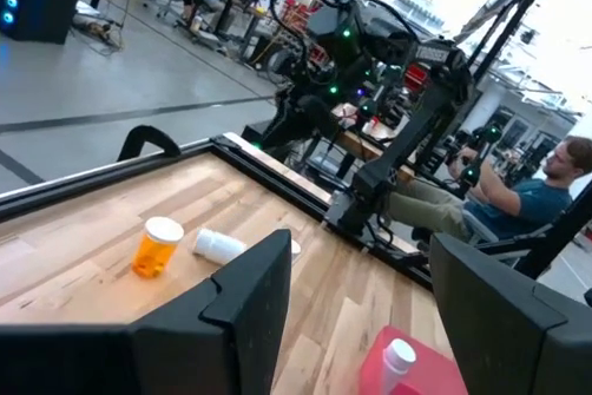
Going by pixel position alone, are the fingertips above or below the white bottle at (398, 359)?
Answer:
above
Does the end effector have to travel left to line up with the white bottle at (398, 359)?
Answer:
no
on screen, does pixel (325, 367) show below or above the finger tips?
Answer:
below
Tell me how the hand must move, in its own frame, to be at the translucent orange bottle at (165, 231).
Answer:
8.3 in to the left, then 6.0 in down, then 12.4 in forward
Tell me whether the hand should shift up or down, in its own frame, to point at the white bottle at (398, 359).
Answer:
down
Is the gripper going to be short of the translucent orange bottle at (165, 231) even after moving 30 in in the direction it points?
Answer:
no
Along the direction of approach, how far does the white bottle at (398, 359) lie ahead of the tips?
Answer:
roughly 11.1 in
